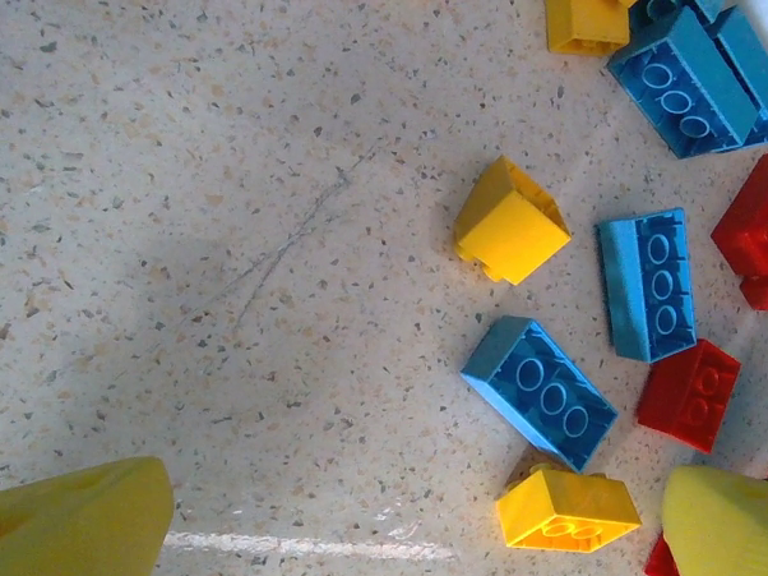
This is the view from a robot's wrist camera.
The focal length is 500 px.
If the gripper were moved to the right, would it end up farther from the yellow lego at (508, 226)?
A) Yes
B) No
Answer: B
For the yellow lego at (508, 226) to reach the yellow brick at (582, 26), which vertical direction in the image does it need to move?
A) down
B) up
Answer: B
In the camera's frame, what displacement brings the yellow brick at (582, 26) to where the blue brick at (519, 371) is? Give left/right, up/down and forward/back.
A) right 3 cm, then down 14 cm, then back 0 cm
B) left 3 cm, then down 14 cm, then back 0 cm
C) left 3 cm, then up 14 cm, then back 0 cm
D) right 3 cm, then up 14 cm, then back 0 cm
Answer: B
